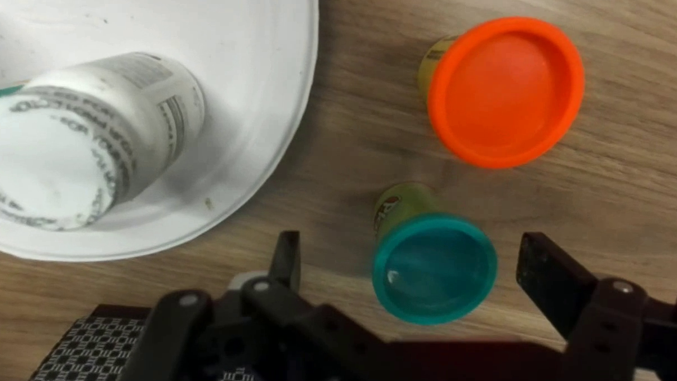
- Estimate the camera's range to the teal-lidded tub located at (435, 271).
- Its depth is about 175mm.
- Looking at this photo, what's the depth of the worktop located at (353, 125)?
- Around 197mm.
- Checking: how far is the white plate located at (258, 70) from my camera right now?
- That's 175mm.
- How far back from the lens is the surface at (604, 232)?
- Estimated at 224mm.
